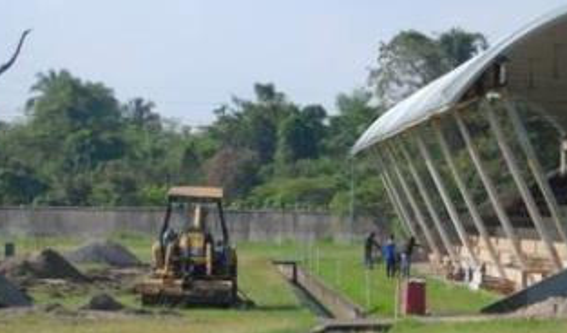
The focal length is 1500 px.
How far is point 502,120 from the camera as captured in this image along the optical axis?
6212 cm

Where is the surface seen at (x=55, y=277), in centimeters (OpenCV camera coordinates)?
(-652, 319, 4301)

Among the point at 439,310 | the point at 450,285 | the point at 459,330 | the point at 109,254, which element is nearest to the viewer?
the point at 459,330

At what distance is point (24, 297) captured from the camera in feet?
113

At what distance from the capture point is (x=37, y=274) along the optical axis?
141 ft

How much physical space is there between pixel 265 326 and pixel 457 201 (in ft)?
132

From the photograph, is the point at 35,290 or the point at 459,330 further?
the point at 35,290

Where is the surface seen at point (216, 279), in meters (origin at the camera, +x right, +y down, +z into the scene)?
(-1.60, 2.71, 35.94)

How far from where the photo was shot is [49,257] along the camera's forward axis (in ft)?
143

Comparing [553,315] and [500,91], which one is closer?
[553,315]

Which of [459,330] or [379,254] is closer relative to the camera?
[459,330]

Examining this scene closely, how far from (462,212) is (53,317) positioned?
34.7m

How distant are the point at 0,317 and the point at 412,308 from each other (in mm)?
8401

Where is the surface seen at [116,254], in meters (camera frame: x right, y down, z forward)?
(-6.45, 3.40, 58.23)

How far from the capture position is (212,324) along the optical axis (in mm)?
28414

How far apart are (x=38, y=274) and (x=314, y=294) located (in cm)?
812

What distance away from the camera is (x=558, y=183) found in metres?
59.5

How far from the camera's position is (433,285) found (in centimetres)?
4709

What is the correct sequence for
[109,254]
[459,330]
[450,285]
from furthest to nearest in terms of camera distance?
[109,254] → [450,285] → [459,330]

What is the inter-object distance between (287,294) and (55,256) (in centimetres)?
733

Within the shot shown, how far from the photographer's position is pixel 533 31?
36136 mm

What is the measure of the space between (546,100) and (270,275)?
1144 cm

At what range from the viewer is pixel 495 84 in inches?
1494
